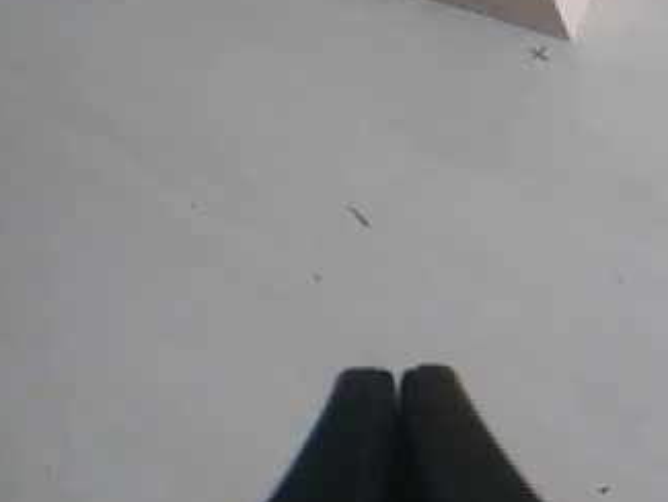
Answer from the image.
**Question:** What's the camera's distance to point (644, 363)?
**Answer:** 38.7 cm

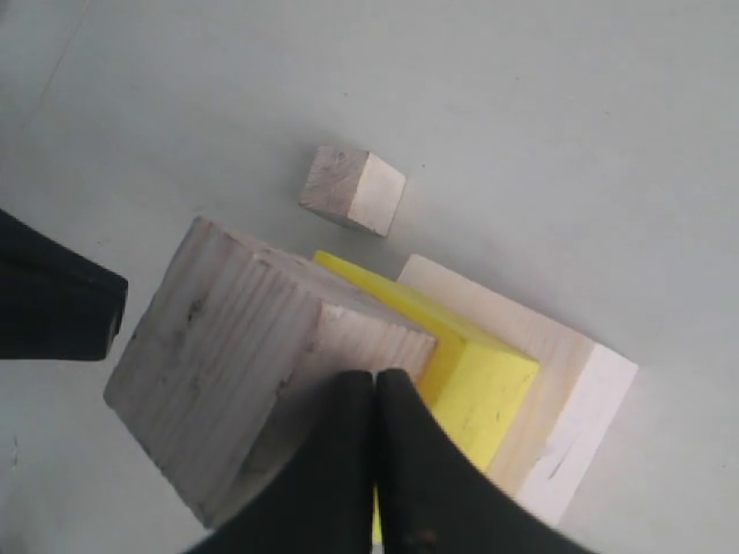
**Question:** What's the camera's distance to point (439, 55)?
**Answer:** 34.9 cm

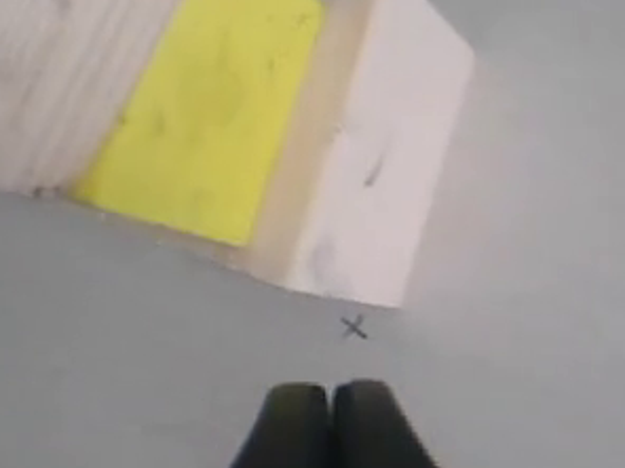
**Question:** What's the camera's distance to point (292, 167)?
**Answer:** 23.9 cm

